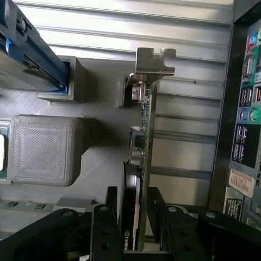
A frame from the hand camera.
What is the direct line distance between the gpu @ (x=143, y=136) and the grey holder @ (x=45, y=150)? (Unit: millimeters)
85 mm.
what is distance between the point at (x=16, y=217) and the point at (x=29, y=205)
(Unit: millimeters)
25 mm.
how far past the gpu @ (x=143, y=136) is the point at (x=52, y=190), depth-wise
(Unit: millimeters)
65 mm.
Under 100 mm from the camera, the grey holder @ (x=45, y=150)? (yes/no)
Yes.
